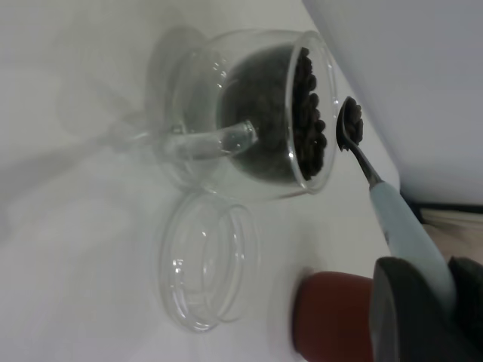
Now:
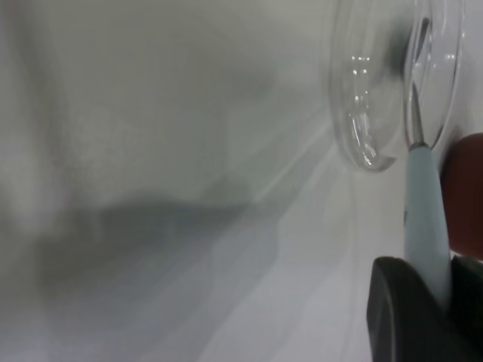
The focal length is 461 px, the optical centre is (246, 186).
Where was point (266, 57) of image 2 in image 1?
[132, 265]
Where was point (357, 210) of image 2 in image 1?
[212, 343]
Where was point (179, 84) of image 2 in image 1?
[80, 291]
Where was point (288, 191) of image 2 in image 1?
[153, 338]
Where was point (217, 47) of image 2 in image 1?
[102, 268]
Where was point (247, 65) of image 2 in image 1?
[120, 272]
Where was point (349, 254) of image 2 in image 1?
out of view
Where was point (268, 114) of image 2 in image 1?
[135, 294]
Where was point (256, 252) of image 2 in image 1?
out of view
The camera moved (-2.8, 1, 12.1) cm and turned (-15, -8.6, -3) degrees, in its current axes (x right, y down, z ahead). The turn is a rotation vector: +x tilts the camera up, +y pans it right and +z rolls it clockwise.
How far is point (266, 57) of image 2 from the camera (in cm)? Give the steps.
Match in image 1: (132, 265)
Lens distortion: small
Without the rotation = (132, 265) rotated by (15, 8.6, 3) degrees = (204, 139)
Parallax in y = 139 − 57 = 82 px
Pixels from centre = 139 − 186 = -47 px
Depth = (focal length × move down − pixels from centre × move ahead) / parallax = (461 × 1 − (-47) × 12.1) / 82 = (461 − (-568.7)) / 82 = 1029.7 / 82 = 12.6 cm
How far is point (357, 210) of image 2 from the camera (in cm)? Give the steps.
Match in image 1: (212, 343)
Lens distortion: small
Without the rotation = (212, 343) rotated by (15, 8.6, 3) degrees = (277, 216)
Parallax in x = 277 − 357 = -80 px
Pixels from centre = 277 − 246 = 31 px
Depth = (focal length × move right − pixels from centre × move ahead) / parallax = (461 × (-2.8) − 31 × 12.1) / (-80) = (-1290.8 − 375.1) / (-80) = -1665.9 / (-80) = 20.8 cm
